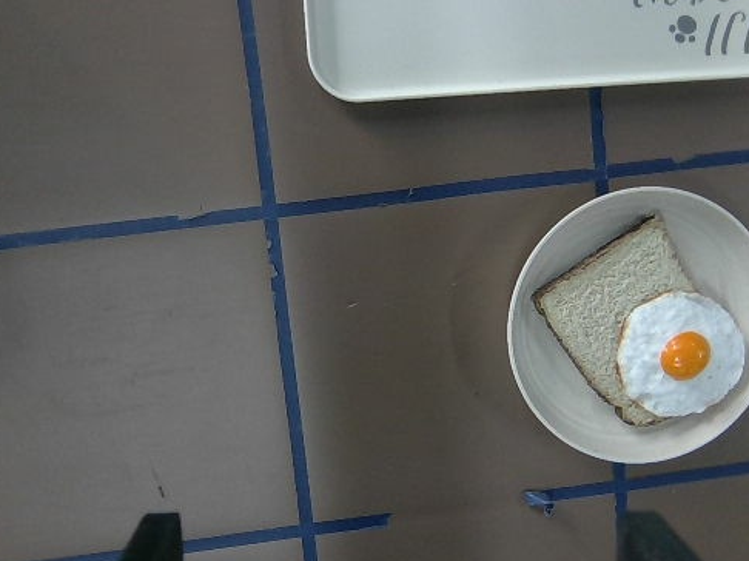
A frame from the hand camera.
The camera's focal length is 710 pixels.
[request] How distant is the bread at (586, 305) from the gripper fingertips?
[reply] roughly 0.386 metres
